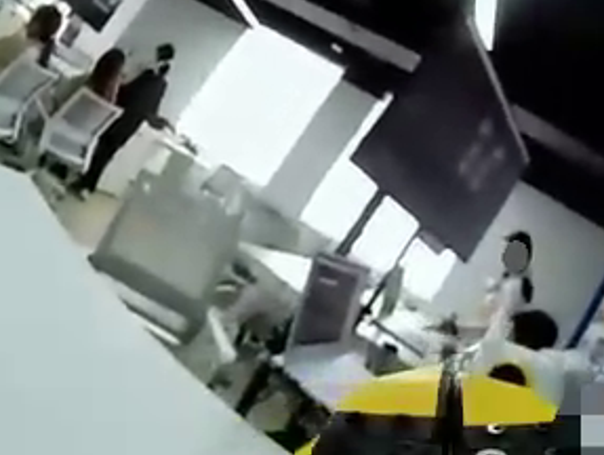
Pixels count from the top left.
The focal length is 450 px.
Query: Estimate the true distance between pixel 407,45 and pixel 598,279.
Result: 3.07 m
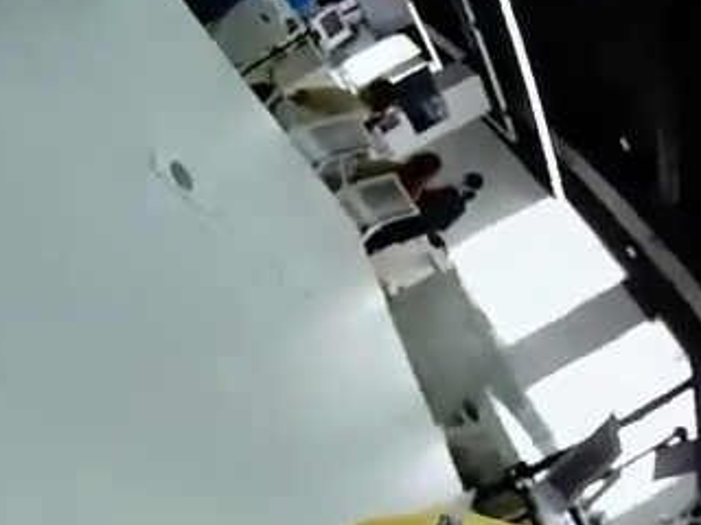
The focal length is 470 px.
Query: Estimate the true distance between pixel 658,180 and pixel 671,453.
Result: 2.96 m
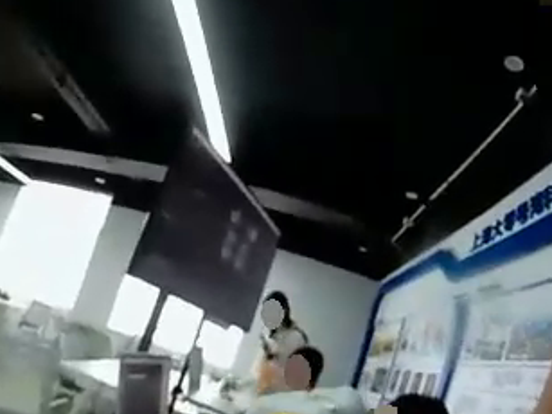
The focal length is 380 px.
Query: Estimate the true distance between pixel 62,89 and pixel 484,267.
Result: 3.66 m
